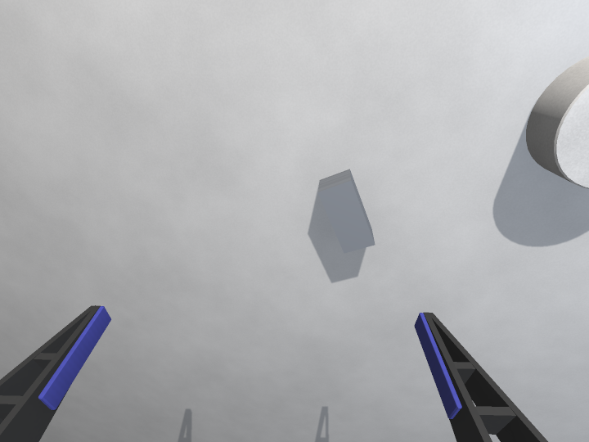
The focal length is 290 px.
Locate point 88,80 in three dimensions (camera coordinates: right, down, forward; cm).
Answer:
(-10.6, -7.2, 14.9)

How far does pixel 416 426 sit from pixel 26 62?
0.377m

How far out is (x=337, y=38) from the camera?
0.125 metres

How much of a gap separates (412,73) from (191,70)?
0.104 metres

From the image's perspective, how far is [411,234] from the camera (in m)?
0.166

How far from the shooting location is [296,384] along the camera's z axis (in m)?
0.250

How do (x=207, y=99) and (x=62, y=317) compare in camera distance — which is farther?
(x=62, y=317)

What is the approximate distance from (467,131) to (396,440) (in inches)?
11.20

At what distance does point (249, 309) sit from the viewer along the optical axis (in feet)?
0.701

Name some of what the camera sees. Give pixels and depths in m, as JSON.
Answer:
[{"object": "block", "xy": [346, 211], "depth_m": 0.146}]

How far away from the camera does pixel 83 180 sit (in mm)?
178

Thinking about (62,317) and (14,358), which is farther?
(14,358)

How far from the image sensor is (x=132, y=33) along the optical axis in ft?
0.444

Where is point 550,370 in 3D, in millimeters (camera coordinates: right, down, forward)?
(180, 105, 203)

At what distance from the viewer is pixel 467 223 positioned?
15.9 cm

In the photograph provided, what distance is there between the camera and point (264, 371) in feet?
0.812

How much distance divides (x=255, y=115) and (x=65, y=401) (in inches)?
15.41

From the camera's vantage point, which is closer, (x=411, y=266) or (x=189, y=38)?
(x=189, y=38)
